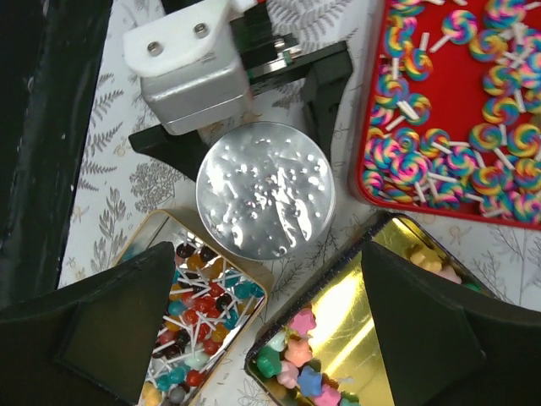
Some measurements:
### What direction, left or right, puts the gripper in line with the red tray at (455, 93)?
Relative to my fingers, the red tray at (455, 93) is on my right.

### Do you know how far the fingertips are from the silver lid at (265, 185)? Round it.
The Euclidean distance from the gripper fingertips to the silver lid at (265, 185) is 6 centimetres.

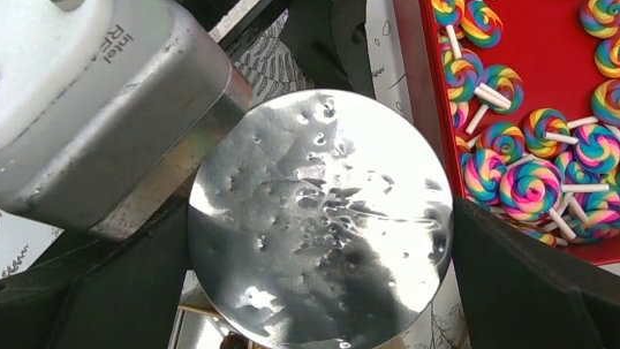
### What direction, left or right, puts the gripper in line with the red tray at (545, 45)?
Relative to my fingers, the red tray at (545, 45) is on my right.

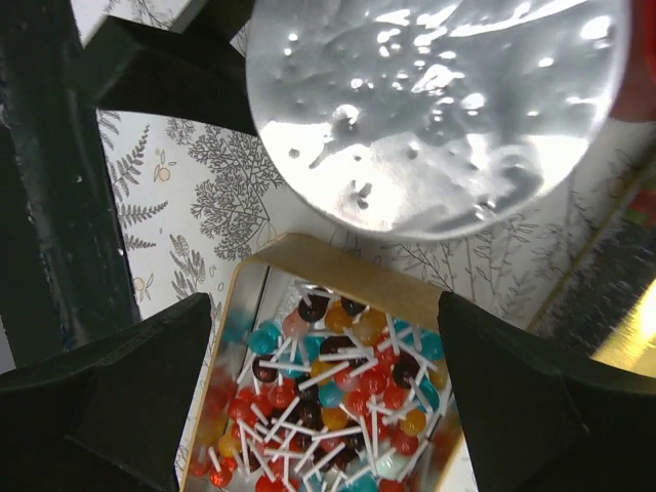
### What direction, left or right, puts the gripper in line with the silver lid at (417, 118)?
Relative to my fingers, the silver lid at (417, 118) is on my right.

